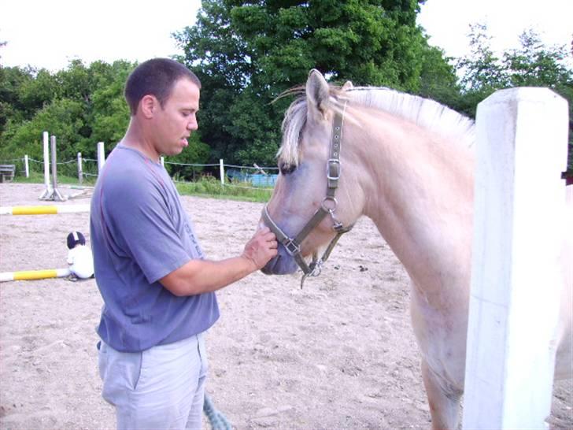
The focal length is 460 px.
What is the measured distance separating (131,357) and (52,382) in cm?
226

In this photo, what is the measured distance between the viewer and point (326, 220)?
1.82m

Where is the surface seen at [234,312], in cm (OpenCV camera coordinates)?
(-52, 97, 457)

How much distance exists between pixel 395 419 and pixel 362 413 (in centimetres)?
21

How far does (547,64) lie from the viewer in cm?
1884

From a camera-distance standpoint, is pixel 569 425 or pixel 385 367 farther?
pixel 385 367

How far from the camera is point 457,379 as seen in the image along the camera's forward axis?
1.84m

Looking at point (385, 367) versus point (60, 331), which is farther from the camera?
point (60, 331)

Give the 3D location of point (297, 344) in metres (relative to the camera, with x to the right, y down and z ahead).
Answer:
(0.10, 1.09, 3.84)

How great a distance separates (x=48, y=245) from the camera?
7527 millimetres

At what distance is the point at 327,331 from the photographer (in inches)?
162

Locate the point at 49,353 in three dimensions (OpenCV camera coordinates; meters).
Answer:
(-1.91, 1.12, 3.70)

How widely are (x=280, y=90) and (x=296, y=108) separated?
22.7 metres

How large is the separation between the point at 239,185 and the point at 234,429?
46.5ft

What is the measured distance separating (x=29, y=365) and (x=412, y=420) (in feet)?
9.29

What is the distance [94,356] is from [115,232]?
264 cm

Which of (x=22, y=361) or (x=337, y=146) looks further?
(x=22, y=361)

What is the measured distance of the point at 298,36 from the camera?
917 inches

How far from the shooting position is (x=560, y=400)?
10.2ft

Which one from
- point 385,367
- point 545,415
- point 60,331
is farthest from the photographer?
point 60,331

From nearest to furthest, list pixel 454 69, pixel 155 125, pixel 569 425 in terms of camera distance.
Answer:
pixel 155 125 < pixel 569 425 < pixel 454 69

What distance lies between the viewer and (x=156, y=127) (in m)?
1.54

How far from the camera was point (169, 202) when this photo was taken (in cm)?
152
